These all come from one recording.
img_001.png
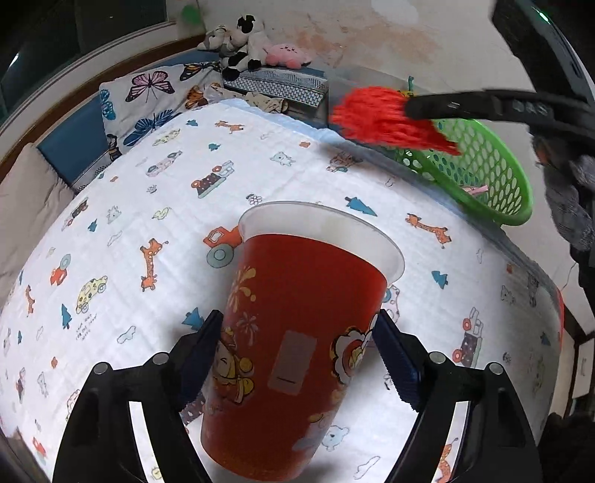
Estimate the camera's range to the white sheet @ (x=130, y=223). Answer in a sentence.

From the viewpoint of this photo, the white sheet @ (x=130, y=223) is 7 in away.

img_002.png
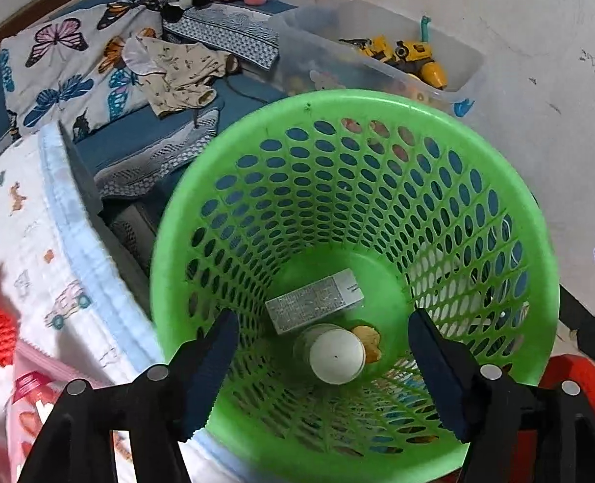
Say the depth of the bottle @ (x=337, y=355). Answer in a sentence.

Seen from the camera, the bottle @ (x=337, y=355) lies at a depth of 10 in.

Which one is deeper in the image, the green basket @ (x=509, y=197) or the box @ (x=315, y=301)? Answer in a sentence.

Measured from the camera, the farther of the box @ (x=315, y=301) and the green basket @ (x=509, y=197) is the box.

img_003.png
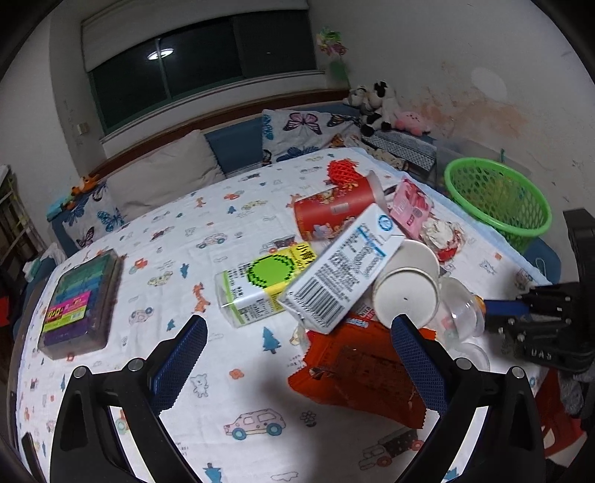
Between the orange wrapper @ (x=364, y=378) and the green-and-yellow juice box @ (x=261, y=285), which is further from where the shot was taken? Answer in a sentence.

Of the green-and-yellow juice box @ (x=261, y=285) and the orange wrapper @ (x=364, y=378), the one with the larger depth is the green-and-yellow juice box.

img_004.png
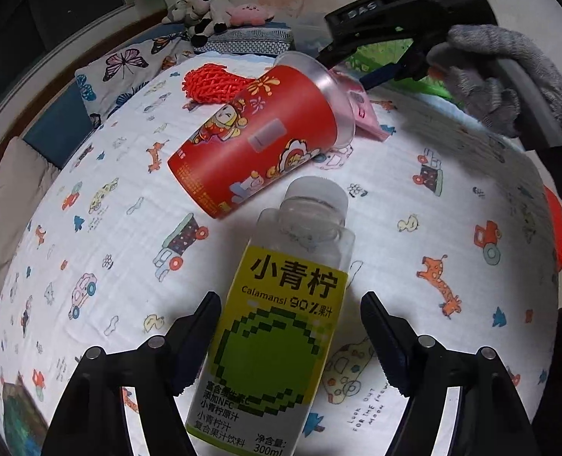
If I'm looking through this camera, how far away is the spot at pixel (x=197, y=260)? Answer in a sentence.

From the lens, the spot at pixel (x=197, y=260) is about 6 in away.

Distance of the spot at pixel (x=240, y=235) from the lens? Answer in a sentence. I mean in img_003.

The estimated depth of the spot at pixel (x=240, y=235) from the camera is 14 in.

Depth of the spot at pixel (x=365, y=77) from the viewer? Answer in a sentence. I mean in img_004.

Relative to the camera, the spot at pixel (x=365, y=77) sits at a depth of 9 in.

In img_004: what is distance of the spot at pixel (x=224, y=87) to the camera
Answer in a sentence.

The estimated depth of the spot at pixel (x=224, y=87) from the camera is 9 in.

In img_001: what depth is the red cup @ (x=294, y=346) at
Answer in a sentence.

Looking through the camera, the red cup @ (x=294, y=346) is about 3 in away.

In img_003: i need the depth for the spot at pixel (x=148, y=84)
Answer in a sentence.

From where the picture was taken, the spot at pixel (x=148, y=84) is about 48 in away.

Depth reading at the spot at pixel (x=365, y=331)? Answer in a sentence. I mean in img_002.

The distance from the camera to the spot at pixel (x=365, y=331) is 14 in.

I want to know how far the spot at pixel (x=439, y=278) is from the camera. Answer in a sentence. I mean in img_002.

By my estimate, the spot at pixel (x=439, y=278) is 12 in from the camera.

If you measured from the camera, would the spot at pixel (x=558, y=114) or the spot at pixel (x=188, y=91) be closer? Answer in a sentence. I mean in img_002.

In the depth comparison of the spot at pixel (x=558, y=114) and the spot at pixel (x=188, y=91), the closer one is the spot at pixel (x=558, y=114).

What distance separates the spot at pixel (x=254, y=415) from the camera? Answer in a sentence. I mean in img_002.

Seen from the camera, the spot at pixel (x=254, y=415) lies at a depth of 6 in.

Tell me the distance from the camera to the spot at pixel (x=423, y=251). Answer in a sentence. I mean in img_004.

The spot at pixel (x=423, y=251) lies at roughly 6 in from the camera.

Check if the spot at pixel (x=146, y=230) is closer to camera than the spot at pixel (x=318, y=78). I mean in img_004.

no

